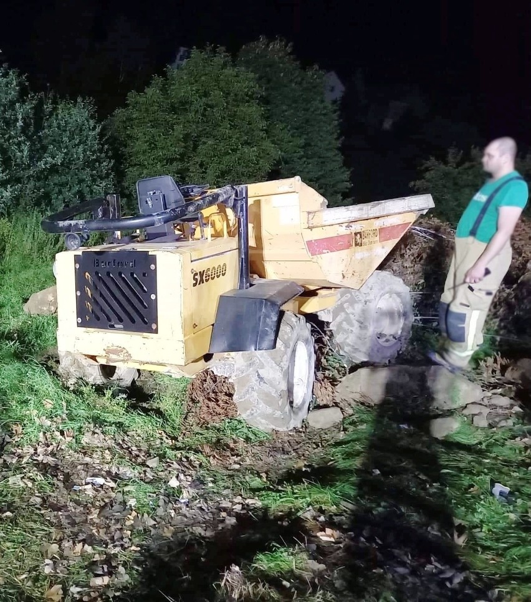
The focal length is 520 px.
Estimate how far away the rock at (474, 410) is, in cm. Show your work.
Edge pixels: (462, 410), (489, 409)
True size: about 20.4 cm
Size in pixels = sqrt((489 - 462)^2 + (410 - 409)^2) = 27 px
Depth = focal length * true size / size in pixels = 520 * 20.4 / 27 = 392.9 cm
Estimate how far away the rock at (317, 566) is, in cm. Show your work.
Edge pixels: (307, 561), (326, 568)
True size: about 10.4 cm
Size in pixels = sqrt((326 - 307)^2 + (568 - 561)^2) = 20 px
Depth = focal length * true size / size in pixels = 520 * 10.4 / 20 = 270.4 cm
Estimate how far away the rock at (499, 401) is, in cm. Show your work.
Edge pixels: (484, 399), (513, 401)
True size: about 21.5 cm
Size in pixels = sqrt((513 - 484)^2 + (401 - 399)^2) = 29 px
Depth = focal length * true size / size in pixels = 520 * 21.5 / 29 = 385.5 cm
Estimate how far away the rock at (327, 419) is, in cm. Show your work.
Edge pixels: (306, 421), (343, 416)
True size: about 29.9 cm
Size in pixels = sqrt((343 - 306)^2 + (421 - 416)^2) = 37 px
Depth = focal length * true size / size in pixels = 520 * 29.9 / 37 = 420.2 cm
